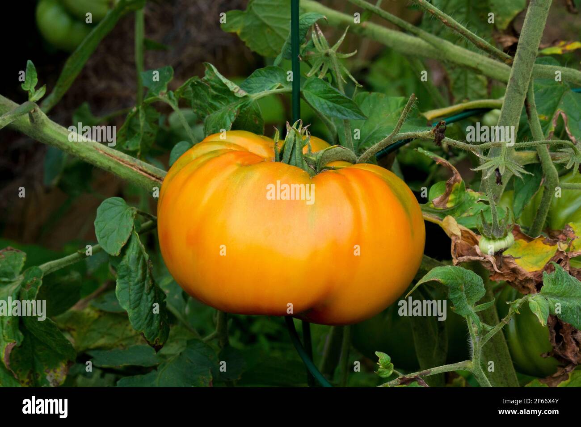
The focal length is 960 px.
The z-distance from the camera to the large yellow tomato at x=288, y=235 is 36.4 cm.
Depth-wise, of the green tomato at x=402, y=338 and the tomato plant leaf at x=141, y=294, the nearer is the tomato plant leaf.
Relative to the camera, the green leaf at x=40, y=342 sits at a depth of 45.0 cm.
The actual distance between the spot at x=81, y=340 and the green tomato at x=402, y=338 is close to 17.8 cm.
